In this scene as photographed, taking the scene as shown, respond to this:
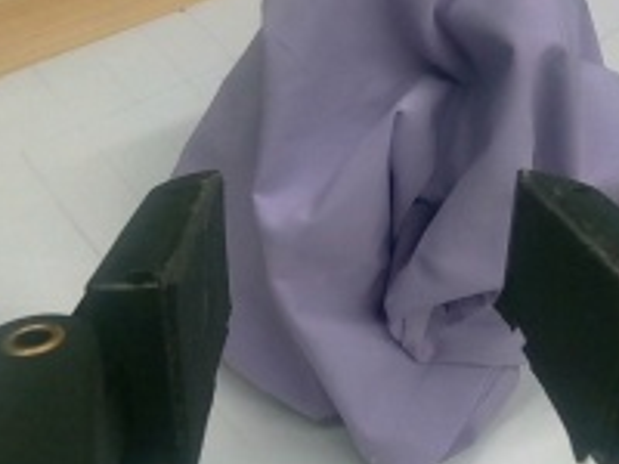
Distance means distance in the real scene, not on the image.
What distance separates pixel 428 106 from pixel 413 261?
0.163 feet

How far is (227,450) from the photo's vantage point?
9.61 inches

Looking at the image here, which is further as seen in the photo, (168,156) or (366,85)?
(168,156)

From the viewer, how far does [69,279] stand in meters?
0.28

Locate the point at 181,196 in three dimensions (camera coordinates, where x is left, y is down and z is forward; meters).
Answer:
(0.020, -0.005, 0.105)

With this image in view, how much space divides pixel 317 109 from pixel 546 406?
15.4 cm

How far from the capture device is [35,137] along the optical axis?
32.2 cm

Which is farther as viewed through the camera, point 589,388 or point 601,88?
point 601,88

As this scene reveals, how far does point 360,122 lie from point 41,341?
0.16 m

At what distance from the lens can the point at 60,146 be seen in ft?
1.05

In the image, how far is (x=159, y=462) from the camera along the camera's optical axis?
0.08 meters

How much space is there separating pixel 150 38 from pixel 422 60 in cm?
19.8

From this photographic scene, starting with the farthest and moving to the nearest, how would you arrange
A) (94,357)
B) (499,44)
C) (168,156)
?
(168,156) → (499,44) → (94,357)

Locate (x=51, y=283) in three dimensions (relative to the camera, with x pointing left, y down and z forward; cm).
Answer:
(10.5, 2.1, 27.8)

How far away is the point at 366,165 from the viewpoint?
0.21m

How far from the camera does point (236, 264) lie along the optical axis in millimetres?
247

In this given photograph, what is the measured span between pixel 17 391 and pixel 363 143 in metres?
0.15

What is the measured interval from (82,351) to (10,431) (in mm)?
13

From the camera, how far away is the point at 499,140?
0.20 metres

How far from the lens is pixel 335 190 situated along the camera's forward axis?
0.21 meters

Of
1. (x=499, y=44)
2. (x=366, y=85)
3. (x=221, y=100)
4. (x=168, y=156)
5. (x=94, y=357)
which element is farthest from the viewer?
(x=168, y=156)

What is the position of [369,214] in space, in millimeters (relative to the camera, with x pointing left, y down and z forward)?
(-20, -5, 218)

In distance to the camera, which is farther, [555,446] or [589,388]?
[555,446]
